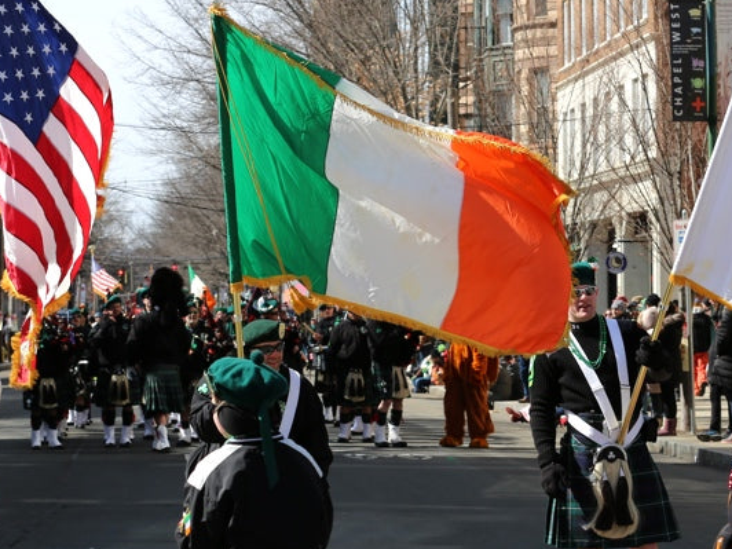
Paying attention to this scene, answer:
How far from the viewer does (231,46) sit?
8.58 m

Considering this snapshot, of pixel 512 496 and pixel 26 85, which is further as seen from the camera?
pixel 512 496

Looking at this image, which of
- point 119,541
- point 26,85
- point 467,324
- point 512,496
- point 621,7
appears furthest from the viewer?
point 621,7

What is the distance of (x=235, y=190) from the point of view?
27.3 ft

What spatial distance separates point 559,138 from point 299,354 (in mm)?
20693

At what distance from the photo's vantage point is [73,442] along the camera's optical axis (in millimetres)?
25289

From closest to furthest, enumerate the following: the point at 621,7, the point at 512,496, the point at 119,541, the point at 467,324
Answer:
the point at 467,324 < the point at 119,541 < the point at 512,496 < the point at 621,7

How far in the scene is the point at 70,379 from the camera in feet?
81.2

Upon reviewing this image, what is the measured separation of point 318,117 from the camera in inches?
339

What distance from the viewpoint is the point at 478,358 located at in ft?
75.9

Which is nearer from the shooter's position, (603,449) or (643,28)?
(603,449)

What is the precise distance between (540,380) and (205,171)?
163ft

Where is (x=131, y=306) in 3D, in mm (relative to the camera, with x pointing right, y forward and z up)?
(-3400, 27164, -459)

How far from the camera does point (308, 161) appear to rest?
856 cm

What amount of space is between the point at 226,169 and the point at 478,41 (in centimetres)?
3652

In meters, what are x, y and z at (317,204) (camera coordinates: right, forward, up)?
(-0.22, 8.52, 0.32)

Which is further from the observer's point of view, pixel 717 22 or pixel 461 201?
pixel 717 22

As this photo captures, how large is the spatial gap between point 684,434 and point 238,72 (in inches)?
679

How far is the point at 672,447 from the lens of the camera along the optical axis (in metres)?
23.0

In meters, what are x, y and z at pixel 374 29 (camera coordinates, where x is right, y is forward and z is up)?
(0.20, 41.38, 5.41)

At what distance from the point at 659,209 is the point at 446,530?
765 inches

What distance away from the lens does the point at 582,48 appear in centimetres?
4537

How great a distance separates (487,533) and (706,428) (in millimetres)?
12034
